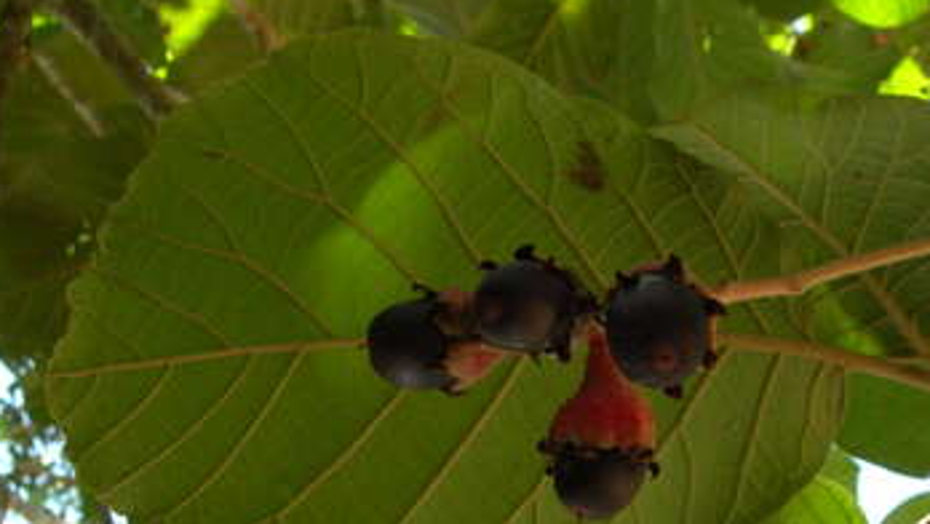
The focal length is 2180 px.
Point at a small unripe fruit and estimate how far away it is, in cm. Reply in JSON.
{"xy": [599, 439], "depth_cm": 29.7}
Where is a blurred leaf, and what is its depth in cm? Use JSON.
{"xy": [314, 410], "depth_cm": 34.6}
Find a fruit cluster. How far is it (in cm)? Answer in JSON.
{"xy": [551, 324], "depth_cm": 28.7}
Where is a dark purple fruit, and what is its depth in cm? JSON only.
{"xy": [661, 327], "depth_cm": 27.9}
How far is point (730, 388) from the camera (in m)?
0.36
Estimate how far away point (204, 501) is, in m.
0.35
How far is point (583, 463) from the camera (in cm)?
29.6
